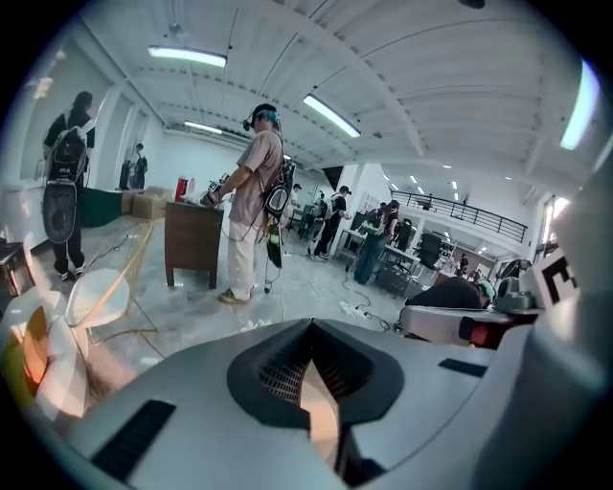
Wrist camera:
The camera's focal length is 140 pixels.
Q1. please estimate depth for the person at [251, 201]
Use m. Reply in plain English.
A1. Maybe 0.91 m.

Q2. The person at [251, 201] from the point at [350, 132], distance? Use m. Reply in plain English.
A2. My estimate is 2.29 m.

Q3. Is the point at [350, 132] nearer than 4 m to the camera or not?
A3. yes

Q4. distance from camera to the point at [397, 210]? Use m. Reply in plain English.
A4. 2.13 m.

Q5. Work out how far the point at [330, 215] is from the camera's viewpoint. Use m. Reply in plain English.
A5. Roughly 2.74 m.

